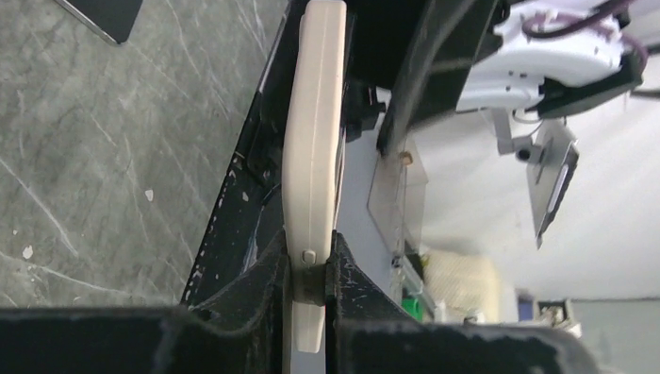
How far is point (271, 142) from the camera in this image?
519 mm

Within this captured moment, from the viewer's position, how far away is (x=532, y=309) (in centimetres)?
240.2

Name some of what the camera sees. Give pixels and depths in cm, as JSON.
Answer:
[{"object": "case", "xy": [314, 142], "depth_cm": 8.8}]

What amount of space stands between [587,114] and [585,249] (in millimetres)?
954

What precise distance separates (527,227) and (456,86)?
5.313 feet

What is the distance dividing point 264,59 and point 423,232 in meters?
1.293

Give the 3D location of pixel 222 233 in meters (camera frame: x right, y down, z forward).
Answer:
(-0.114, 0.049, 0.430)

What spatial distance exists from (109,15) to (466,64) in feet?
1.021

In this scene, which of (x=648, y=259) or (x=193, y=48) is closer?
(x=193, y=48)

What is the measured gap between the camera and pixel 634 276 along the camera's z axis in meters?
1.980

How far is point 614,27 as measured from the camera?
15.54 inches

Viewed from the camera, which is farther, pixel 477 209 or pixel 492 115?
pixel 477 209

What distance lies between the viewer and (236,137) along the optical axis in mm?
480

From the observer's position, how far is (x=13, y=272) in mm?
257

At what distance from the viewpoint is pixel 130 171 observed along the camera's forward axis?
0.345m

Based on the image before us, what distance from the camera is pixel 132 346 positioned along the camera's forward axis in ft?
0.106

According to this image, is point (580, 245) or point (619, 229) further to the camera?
point (580, 245)

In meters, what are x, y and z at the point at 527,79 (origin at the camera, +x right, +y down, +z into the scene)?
(0.218, -0.118, 0.446)
